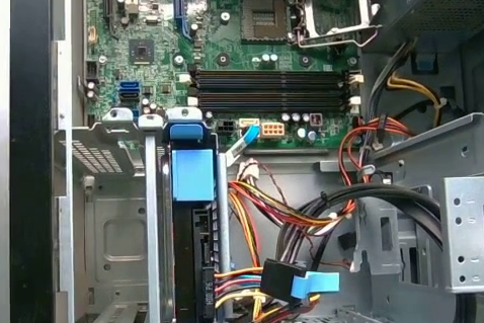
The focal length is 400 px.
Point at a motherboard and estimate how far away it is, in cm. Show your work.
Location: (199, 34)
Endpoints: (86, 57), (358, 57)
Span in the image = 358 - 86 = 272 px
Physical span: about 25.1 cm
Depth = focal length * physical span / span in the image = 400 * 25.1 / 272 = 36.9 cm
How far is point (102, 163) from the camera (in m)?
0.305
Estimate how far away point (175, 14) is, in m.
0.359
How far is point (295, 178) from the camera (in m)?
0.377
